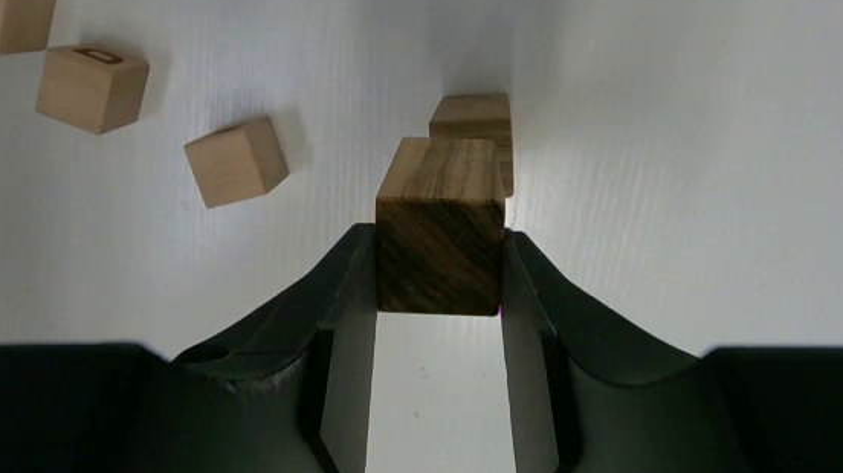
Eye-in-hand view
[request] Quick one: in the image, is the cube at column 237, row 162 right of the tan wood block at column 440, row 222 or left of it?
(a) left
(b) right
[reply] a
[request] In the photo, does the tower lie right or left of the cube at column 237, row 162?
(a) right
(b) left
[reply] a
[request] In the robot's view, is the cube at column 237, row 162 wider than 8.6 cm?
(a) Yes
(b) No
[reply] b
[request] Look at the tower. Is the tan wood block at column 440, row 222 closer to the camera than that, or farther?
(a) farther
(b) closer
[reply] b
[request] With the cube at column 237, row 162 as the destination, does the tan wood block at column 440, row 222 travel closer to the camera or farther from the camera?
(a) farther
(b) closer
[reply] a
[request] The tan wood block at column 440, row 222 won't move. To reach it, does the tower go up or down in the image?
(a) down
(b) up
[reply] a
